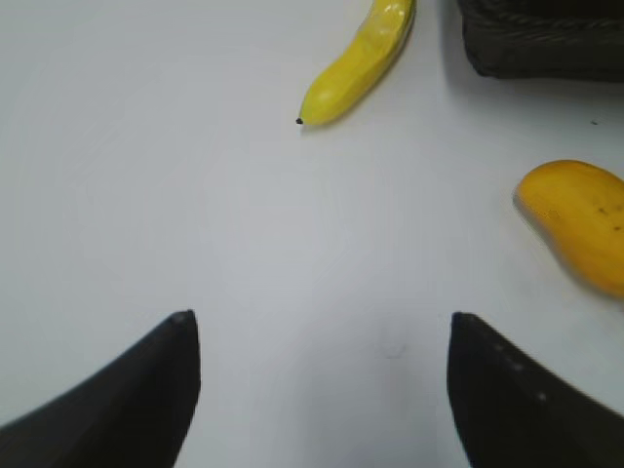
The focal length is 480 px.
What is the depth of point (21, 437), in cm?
6.8
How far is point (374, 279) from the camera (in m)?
0.36
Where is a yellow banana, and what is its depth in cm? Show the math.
Position in the image: (356, 63)
Endpoints: (343, 52), (380, 79)
Span in pixels = √((380 - 343)² + (79 - 52)²) = 46 px
Physical span ≈ 3.5 cm
Distance = focal length × physical span / span in pixels = 480 × 3.5 / 46 = 36.5 cm
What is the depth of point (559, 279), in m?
0.35
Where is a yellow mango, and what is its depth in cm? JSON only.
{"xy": [575, 223], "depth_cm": 32.0}
